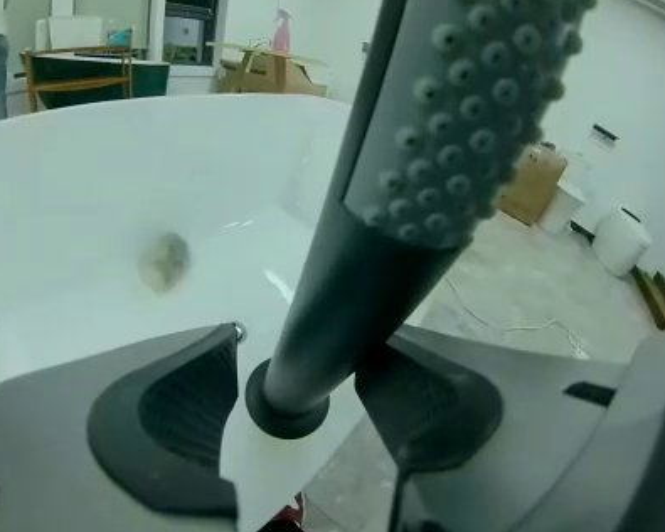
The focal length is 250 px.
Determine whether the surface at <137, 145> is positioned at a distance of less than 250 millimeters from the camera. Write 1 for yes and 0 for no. 0
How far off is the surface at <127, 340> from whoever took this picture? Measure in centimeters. 48.1 centimeters.
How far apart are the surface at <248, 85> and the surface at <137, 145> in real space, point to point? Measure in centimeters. 220.1 centimeters.
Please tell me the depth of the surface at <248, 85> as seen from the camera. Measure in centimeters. 201.3 centimeters.
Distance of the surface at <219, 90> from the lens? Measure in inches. 89.4 inches.
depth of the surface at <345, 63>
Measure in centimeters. 268.4 centimeters.
